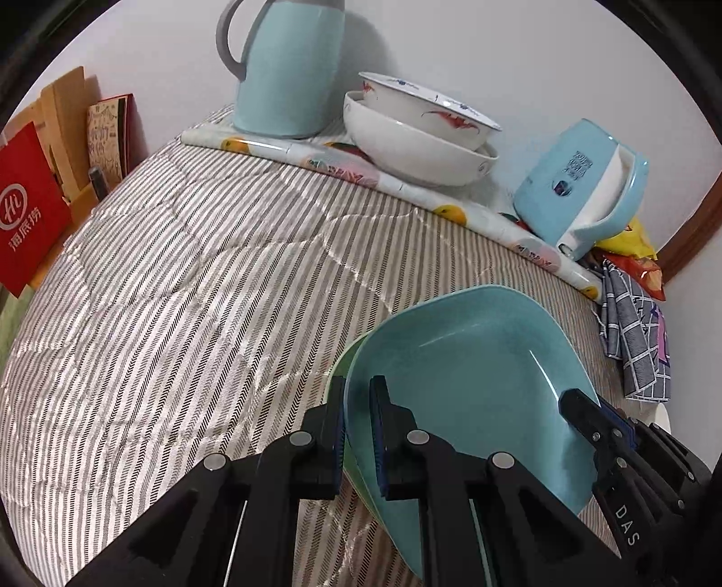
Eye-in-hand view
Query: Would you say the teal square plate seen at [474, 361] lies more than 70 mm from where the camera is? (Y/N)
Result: Y
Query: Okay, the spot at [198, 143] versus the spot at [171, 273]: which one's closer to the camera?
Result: spot at [171, 273]
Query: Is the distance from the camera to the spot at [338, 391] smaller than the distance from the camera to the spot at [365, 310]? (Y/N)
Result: Y
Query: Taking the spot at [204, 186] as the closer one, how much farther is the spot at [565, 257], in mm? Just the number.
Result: 60
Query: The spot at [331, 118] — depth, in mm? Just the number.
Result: 326
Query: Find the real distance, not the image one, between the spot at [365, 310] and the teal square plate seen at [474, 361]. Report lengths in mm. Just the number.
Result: 85
